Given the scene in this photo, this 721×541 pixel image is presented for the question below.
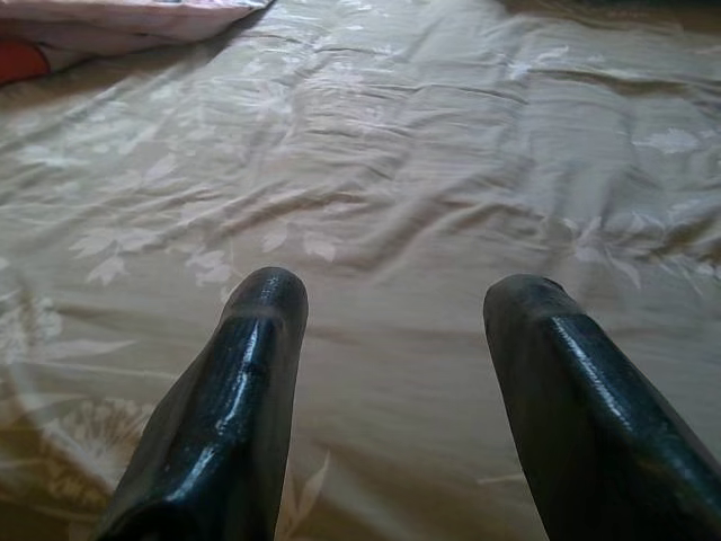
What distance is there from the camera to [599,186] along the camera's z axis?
0.468m

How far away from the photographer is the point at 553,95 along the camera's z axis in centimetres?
59.5

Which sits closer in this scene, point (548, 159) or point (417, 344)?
point (417, 344)

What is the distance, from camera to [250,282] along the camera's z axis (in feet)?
0.319

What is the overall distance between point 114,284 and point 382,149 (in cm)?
29.7

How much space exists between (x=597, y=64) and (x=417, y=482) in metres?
0.652

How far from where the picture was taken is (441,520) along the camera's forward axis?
279 mm

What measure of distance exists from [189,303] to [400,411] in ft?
0.592

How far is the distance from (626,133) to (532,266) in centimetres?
28.5

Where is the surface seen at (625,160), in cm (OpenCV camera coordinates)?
(30.5, -12.4, 50.6)

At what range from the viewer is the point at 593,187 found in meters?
0.466

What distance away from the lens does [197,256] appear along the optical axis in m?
0.384

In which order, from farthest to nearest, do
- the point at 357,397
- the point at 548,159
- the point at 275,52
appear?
the point at 275,52 → the point at 548,159 → the point at 357,397

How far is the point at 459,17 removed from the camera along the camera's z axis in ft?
2.408

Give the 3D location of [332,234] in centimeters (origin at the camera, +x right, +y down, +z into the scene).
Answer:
(-2.3, -3.2, 40.8)

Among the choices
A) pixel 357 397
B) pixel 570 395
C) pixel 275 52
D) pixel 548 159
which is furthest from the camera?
pixel 275 52

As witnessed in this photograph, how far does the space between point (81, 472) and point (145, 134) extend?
34.7cm

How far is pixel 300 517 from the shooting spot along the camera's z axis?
28.3 cm

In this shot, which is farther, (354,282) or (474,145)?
(474,145)

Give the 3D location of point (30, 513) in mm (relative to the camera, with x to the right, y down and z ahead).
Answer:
(-223, 166, 310)

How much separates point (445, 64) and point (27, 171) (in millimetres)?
522

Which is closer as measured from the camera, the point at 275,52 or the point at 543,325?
the point at 543,325

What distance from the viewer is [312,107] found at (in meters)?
0.546
